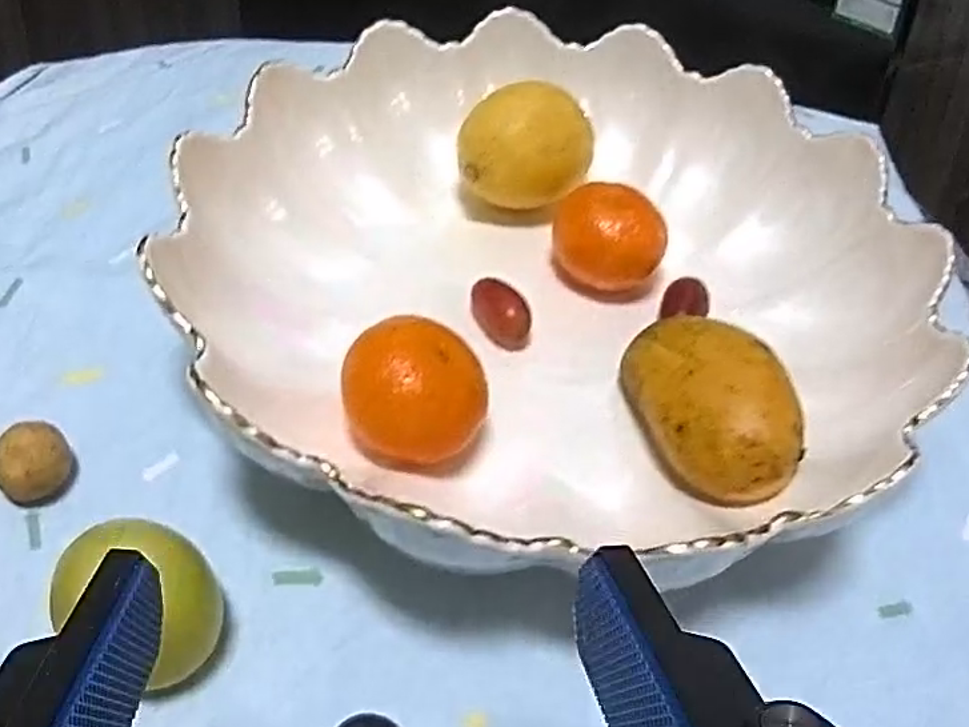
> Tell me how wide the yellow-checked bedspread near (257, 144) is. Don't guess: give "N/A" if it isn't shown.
N/A
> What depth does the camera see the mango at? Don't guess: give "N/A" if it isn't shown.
Around 23 cm
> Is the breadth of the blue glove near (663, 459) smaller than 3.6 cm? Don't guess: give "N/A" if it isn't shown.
N/A
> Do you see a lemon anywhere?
Yes
